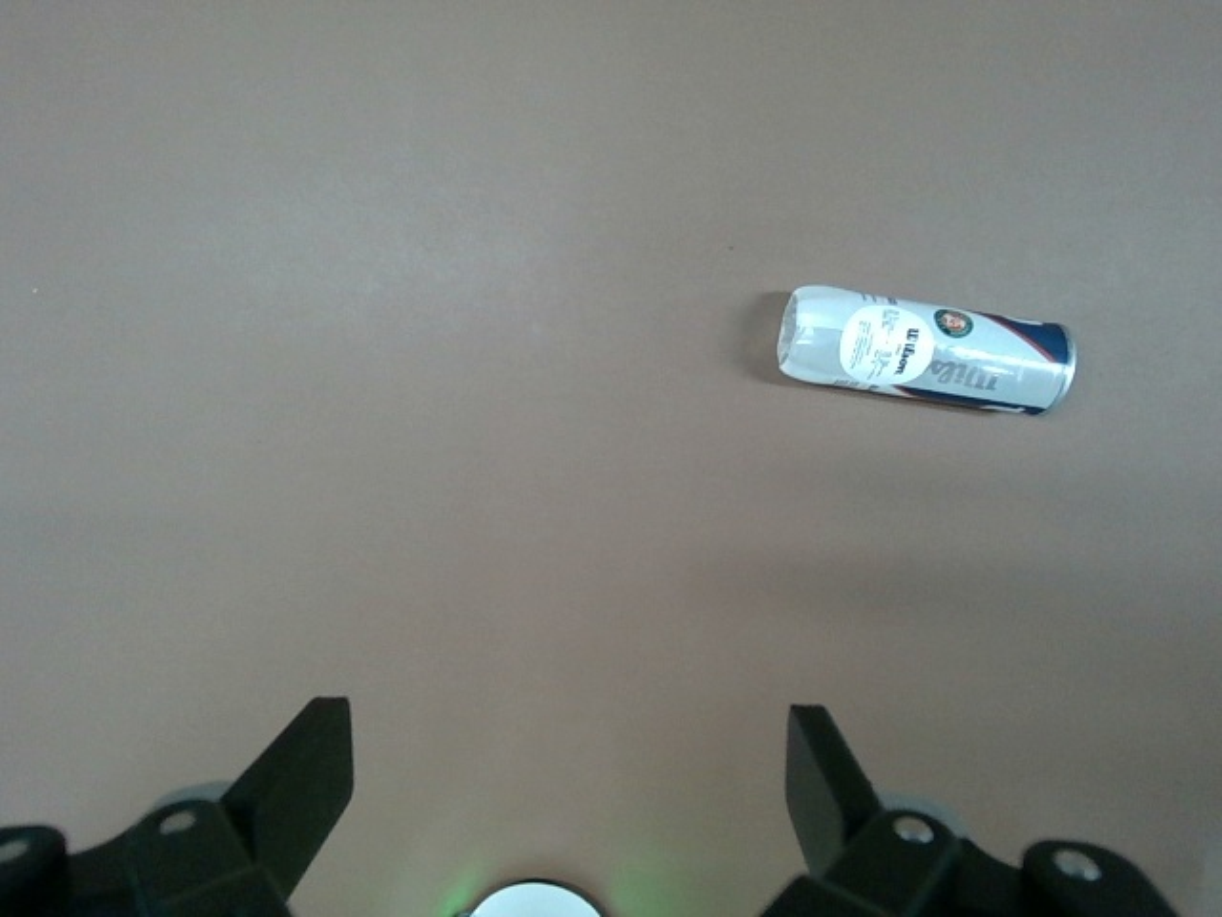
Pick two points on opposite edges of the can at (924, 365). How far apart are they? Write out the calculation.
Physical size ≈ 7.1 cm
Edges: (919, 399), (934, 306)
Size in the image = √((934 - 919)² + (399 - 306)²) = 94 px
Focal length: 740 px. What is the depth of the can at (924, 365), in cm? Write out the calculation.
Distance = focal length × physical size / size in the image = 740 × 7.1 / 94 = 55.9 cm
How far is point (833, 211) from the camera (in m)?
0.61
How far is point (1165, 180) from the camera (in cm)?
59.8
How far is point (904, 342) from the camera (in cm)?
55.2
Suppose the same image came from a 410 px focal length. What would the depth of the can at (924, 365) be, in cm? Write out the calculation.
Distance = focal length × physical size / size in the image = 410 × 7.1 / 94 = 31.0 cm
